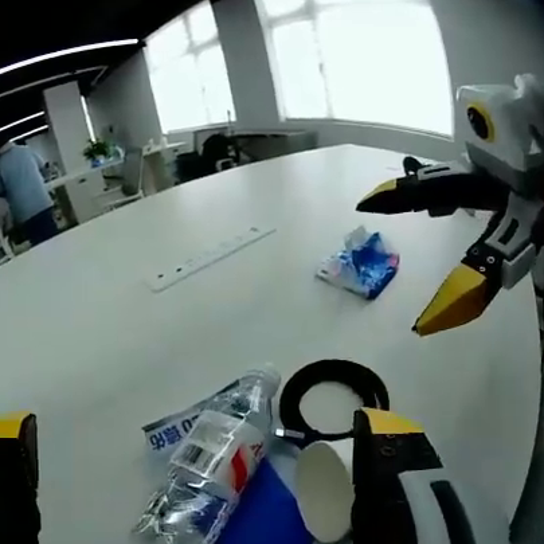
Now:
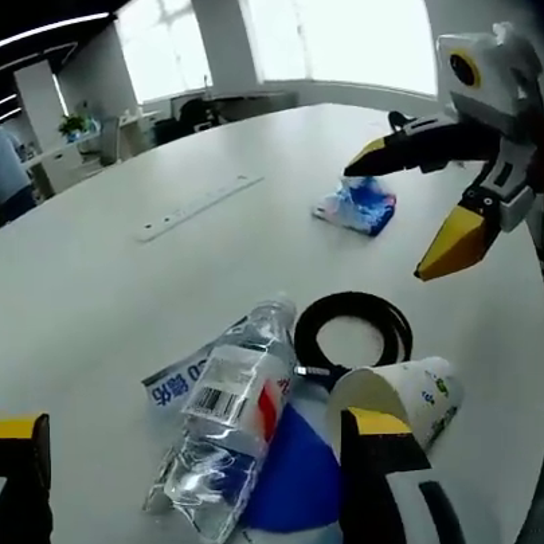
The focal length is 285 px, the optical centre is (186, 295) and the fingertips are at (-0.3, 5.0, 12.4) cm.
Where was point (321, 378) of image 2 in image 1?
[296, 440]
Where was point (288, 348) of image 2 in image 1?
[265, 416]
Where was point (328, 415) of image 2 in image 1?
[297, 471]
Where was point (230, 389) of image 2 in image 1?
[210, 448]
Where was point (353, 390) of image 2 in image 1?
[314, 458]
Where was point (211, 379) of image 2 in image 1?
[196, 438]
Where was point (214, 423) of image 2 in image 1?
[194, 474]
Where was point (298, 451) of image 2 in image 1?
[268, 499]
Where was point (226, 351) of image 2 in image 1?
[211, 415]
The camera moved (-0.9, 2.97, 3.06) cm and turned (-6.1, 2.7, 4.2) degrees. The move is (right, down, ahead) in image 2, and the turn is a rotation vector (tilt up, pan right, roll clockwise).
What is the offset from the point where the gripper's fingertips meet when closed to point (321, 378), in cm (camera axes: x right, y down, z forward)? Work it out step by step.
Same point in image 1: (296, 440)
Lens distortion: too large to triangulate
Depth ≈ 18.2 cm
Right of the camera ≈ 9.7 cm
Down from the camera ≈ 5.9 cm
From the fingertips = (right, down, depth) - fingertips = (9.7, 5.9, 18.2) - (-0.3, 5.0, 12.4) = (10.0, 0.9, 5.8) cm
Between the fingers? no
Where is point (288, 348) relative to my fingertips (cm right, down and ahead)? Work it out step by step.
Same point in image 1: (265, 416)
Lens distortion: too large to triangulate
Depth ≈ 16.9 cm
Right of the camera ≈ 6.4 cm
Down from the camera ≈ 3.3 cm
From the fingertips = (right, down, depth) - fingertips = (6.4, 3.3, 16.9) - (-0.3, 5.0, 12.4) = (6.7, -1.7, 4.5) cm
Between the fingers? no
